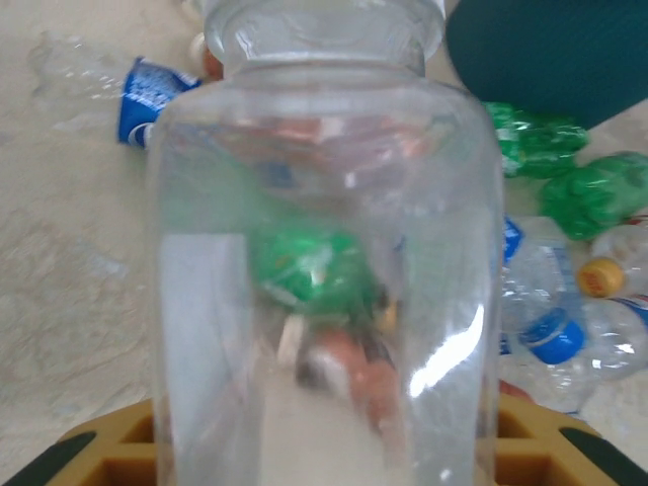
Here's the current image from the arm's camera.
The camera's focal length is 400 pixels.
What's the distance from my viewpoint to the spot at x=105, y=70 in inches? Answer in JSON.
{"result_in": 10.6}
What's the distance from my viewpoint to the spot at x=538, y=225 in inches? Answer in JSON.
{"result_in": 11.3}
What's the distance from my viewpoint to the spot at x=76, y=450 in inches? Answer in JSON.
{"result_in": 2.4}
What's the distance from my viewpoint to the spot at x=622, y=198 in inches? Answer in JSON.
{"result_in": 13.0}
What's the distance from my viewpoint to the spot at x=205, y=76 in inches? Answer in JSON.
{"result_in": 11.6}
What's the distance from my viewpoint to the spot at x=54, y=102 in inches? Answer in JSON.
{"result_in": 9.8}
How far does the camera sit from the spot at x=31, y=138 in inches? Answer in JSON.
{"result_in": 9.3}
